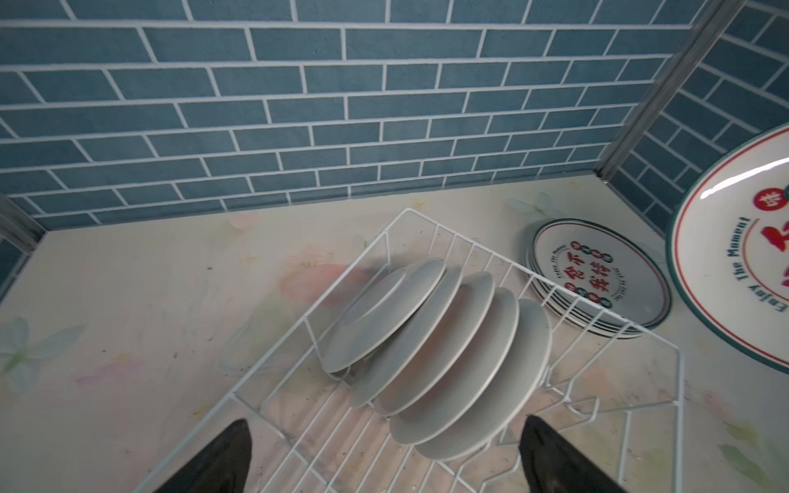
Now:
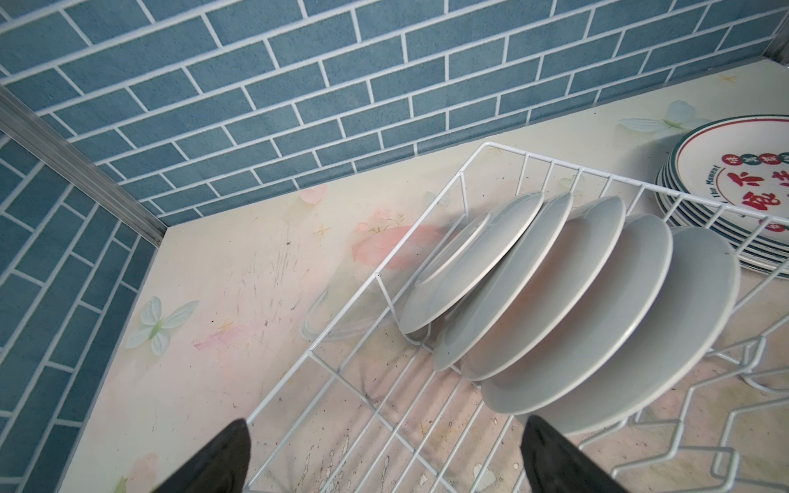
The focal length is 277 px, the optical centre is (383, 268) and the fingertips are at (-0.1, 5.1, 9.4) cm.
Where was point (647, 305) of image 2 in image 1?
[499, 362]
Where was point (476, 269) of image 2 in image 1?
[393, 320]
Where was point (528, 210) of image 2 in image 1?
[434, 275]
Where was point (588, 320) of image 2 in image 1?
[464, 371]
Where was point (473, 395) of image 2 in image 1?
[384, 427]
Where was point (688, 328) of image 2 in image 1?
[521, 380]
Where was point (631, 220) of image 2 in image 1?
[500, 293]
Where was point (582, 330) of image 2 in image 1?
[460, 379]
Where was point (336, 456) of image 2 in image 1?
out of view
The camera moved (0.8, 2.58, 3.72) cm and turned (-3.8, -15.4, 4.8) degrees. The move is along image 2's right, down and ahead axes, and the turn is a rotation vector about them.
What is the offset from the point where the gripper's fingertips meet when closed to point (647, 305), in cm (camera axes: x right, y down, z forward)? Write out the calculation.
Match in image 1: (499, 362)
Lens distortion: small
Corrected for the turn = (499, 362) rotated by (3.8, 15.4, -4.8) degrees = (605, 341)
Parallax in x = 605 − 647 = -42 px
Pixels from centre = 605 − 383 = 222 px
Depth = (focal length × move right − pixels from centre × move ahead) / parallax = (277 × 0.8 − 222 × 3.72) / (-42) = (221.6 − 825.84) / (-42) = -604.24 / (-42) = 14.4 cm
Right of the camera ≈ 13.8 cm
Down from the camera ≈ 1.7 cm
Offset = (right, down, depth) − fingertips = (13.8, 1.7, 14.4) − (-0.1, 5.1, 9.4) = (13.9, -3.4, 5.0) cm
Between the fingers? no
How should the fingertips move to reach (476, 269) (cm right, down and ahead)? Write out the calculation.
Match in image 1: (393, 320)
Lens distortion: small, but non-square pixels can throw off triangulation
Estimated depth ≈ 20.0 cm
Right of the camera = (x − centre x) × depth / focal length = (476 − 383) × 20.0 / 277 = 6.7 cm
Down from the camera = (y − centre y) × depth / focal length = (269 − 268) × 20.0 / 277 = 0.1 cm
Offset = (right, down, depth) − fingertips = (6.7, 0.1, 20.0) − (-0.1, 5.1, 9.4) = (6.8, -5.0, 10.6) cm
Between the fingers? no
